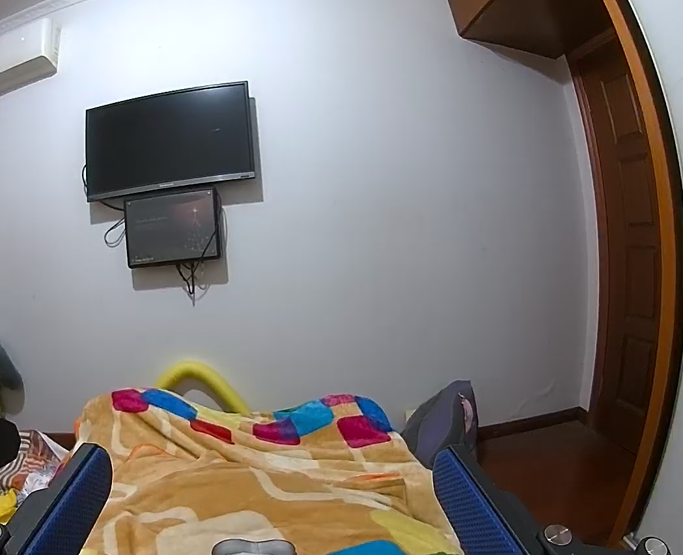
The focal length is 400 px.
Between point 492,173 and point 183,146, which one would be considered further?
point 492,173

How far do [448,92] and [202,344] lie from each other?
1.627 metres

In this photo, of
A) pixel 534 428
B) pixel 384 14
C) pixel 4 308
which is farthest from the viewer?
pixel 534 428

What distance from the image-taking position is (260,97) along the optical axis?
1.608 meters

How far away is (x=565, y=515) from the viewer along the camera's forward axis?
117.2cm

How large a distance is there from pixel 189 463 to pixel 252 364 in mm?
997

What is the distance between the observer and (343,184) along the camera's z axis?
5.503 ft

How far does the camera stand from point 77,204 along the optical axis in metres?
1.482

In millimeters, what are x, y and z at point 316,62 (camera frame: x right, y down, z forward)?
(-69, -980, 1642)

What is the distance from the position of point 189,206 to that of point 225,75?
24.99 inches

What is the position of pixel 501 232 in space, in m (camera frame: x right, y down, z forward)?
(0.767, -0.230, 1.814)

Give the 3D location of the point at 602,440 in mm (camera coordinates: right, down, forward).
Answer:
(1443, 767, 1692)

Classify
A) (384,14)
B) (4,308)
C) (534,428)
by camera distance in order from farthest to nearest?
(534,428) → (384,14) → (4,308)

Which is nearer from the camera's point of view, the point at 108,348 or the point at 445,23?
the point at 108,348

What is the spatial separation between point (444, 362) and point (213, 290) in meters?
1.074

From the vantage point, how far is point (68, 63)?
1437 mm

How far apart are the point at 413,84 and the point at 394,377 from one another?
1.346 meters

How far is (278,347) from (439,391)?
77.4 cm

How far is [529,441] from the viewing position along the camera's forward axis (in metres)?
1.791

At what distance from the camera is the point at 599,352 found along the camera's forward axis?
6.017 ft

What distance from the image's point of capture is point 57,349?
1478 mm

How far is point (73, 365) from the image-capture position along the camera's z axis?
1494mm
